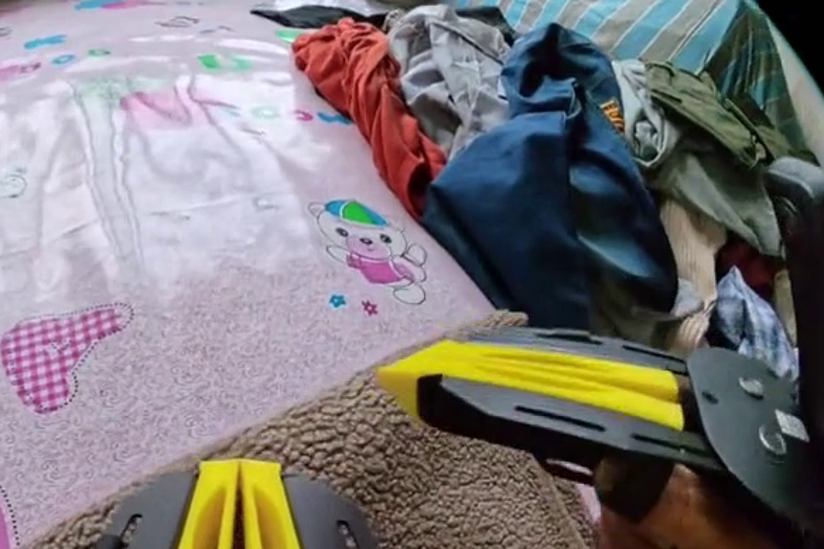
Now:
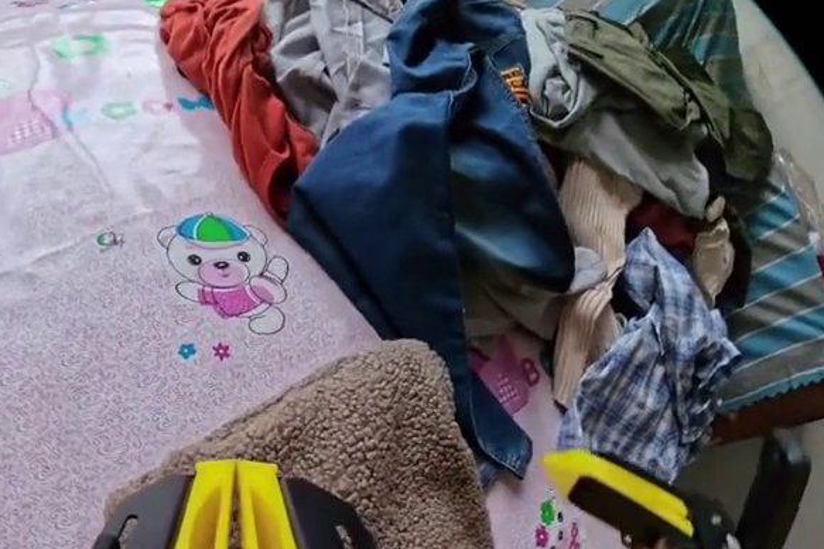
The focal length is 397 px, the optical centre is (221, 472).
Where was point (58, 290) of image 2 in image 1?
[213, 233]
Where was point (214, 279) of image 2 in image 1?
[360, 250]
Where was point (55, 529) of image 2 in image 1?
[185, 440]
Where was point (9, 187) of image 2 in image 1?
[164, 152]
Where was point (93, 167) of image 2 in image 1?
[246, 149]
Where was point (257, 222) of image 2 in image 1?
[396, 215]
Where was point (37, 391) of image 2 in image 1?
[185, 308]
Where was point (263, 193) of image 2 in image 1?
[402, 190]
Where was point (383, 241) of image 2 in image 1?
[514, 234]
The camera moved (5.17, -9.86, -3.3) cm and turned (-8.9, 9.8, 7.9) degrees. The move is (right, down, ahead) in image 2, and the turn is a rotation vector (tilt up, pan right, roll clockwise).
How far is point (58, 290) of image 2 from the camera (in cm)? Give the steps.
In image 1: (213, 233)
Lens distortion: too large to triangulate
Depth by eye ≈ 31.4 cm
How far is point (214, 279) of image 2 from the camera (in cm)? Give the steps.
In image 1: (360, 250)
Lens distortion: too large to triangulate
Depth by eye ≈ 35.1 cm
